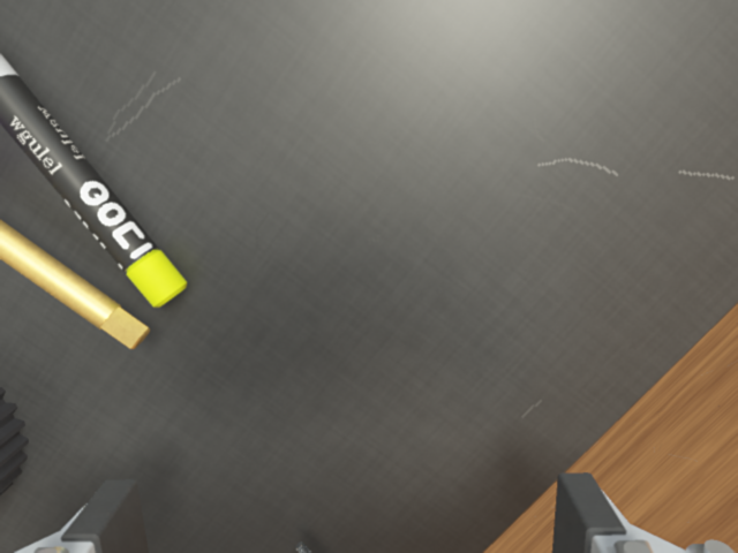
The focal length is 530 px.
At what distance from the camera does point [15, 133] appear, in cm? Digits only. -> 13.2
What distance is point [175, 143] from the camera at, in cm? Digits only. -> 14.2
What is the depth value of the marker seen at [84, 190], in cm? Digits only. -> 13.6
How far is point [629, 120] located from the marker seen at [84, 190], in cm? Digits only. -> 14.2
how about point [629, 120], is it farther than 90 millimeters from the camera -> Yes.
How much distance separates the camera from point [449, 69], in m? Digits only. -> 0.136
